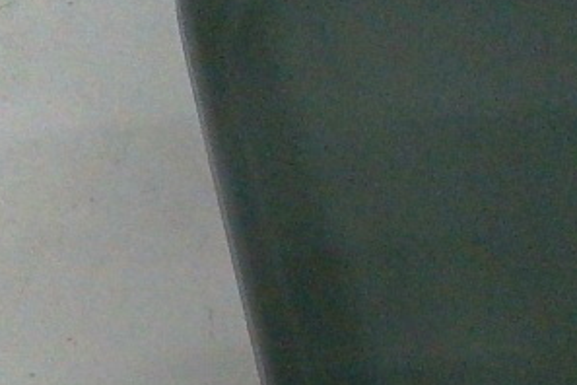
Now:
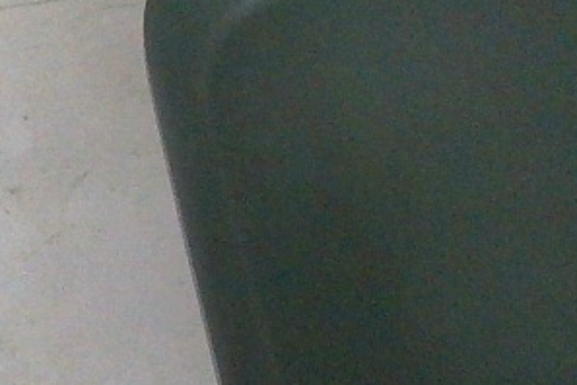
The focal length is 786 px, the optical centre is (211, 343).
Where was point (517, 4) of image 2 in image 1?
out of view
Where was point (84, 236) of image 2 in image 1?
[48, 9]
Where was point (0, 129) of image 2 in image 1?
out of view
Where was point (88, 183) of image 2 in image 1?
out of view
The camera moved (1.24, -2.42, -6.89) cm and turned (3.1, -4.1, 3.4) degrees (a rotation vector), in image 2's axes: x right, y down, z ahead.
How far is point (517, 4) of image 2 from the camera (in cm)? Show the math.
Match in image 1: out of view, so can't triangulate
Depth by eye ≈ 14.6 cm
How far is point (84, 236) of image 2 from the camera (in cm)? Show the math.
Match in image 1: (48, 9)
Lens distortion: small
Without the rotation = (48, 9) rotated by (-3.1, 4.1, -3.4) degrees = (91, 70)
Disparity in y = 70 − 236 = -166 px
Pixels from centre = 70 − 343 = -273 px
Depth = (focal length × move down − pixels from centre × move ahead) ÷ disparity = (786 × (-2.42) − (-273) × (-6.89)) ÷ (-166) = (-1902.12 − 1880.97) ÷ (-166) = -3783.09 ÷ (-166) = 22.8 cm
